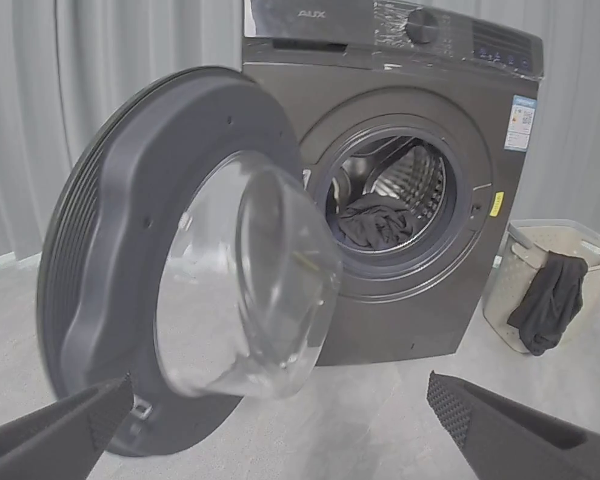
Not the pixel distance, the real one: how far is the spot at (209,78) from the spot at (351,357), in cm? 74.8 cm
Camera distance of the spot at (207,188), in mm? 264 mm
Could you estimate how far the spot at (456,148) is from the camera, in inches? 22.8 in
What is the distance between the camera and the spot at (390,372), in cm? 82.5 cm
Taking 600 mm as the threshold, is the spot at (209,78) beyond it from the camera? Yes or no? no
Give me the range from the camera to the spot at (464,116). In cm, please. 54.4 cm
